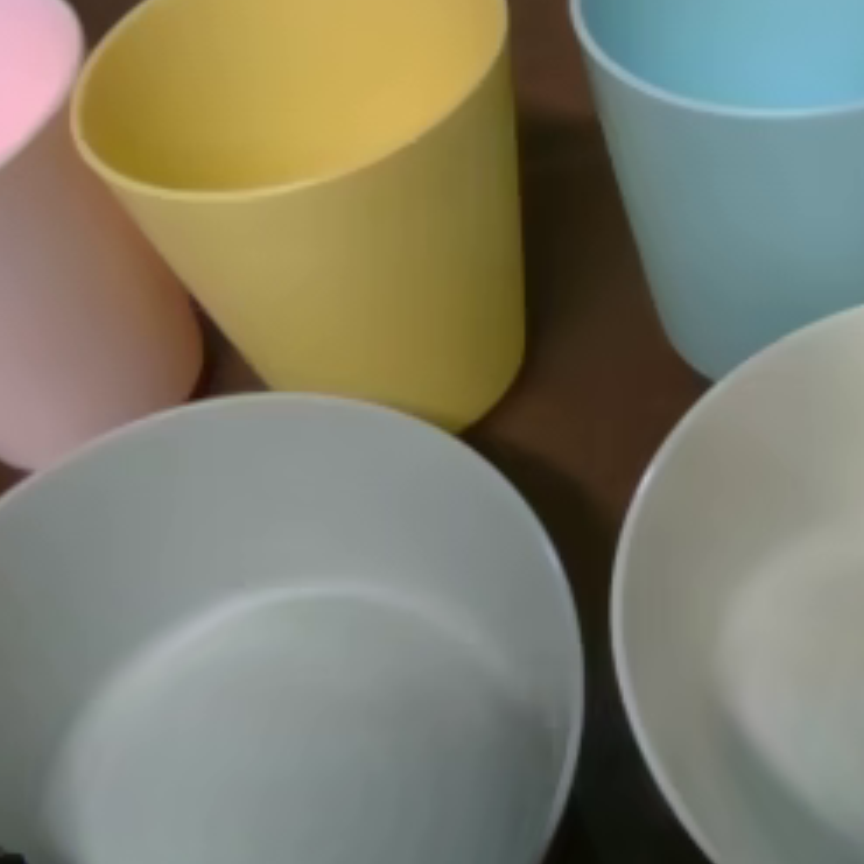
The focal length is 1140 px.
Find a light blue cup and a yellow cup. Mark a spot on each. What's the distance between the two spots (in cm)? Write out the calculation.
Light blue cup: at (795, 36), depth ≈ 23.8 cm
Yellow cup: at (288, 120), depth ≈ 24.1 cm
Gap in the image plane ≈ 10.9 cm
Depth gap = 24.1 - 23.8 = 0.3 cm
Total distance = √(gap in the image plane² + depth gap²) = √(10.9² + 0.3²) = 10.9 cm
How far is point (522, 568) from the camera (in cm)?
18.9
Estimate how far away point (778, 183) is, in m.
0.189
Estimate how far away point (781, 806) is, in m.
0.196
